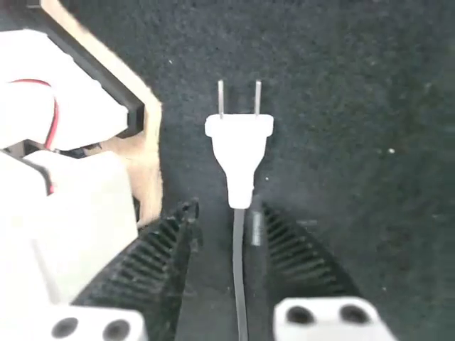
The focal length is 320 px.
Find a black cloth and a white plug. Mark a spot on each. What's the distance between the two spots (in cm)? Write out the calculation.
Black cloth: pixel (356, 74), depth ≈ 10.9 cm
White plug: pixel (239, 135), depth ≈ 12.0 cm
Offset across the image ≈ 4.4 cm
Depth offset = 12.0 - 10.9 = 1.1 cm
Straight-line distance = √(offset across the image² + depth offset²) = √(4.4² + 1.1²) = 4.5 cm
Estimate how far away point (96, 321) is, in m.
0.069
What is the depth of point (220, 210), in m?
0.147
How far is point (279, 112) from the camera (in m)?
0.121
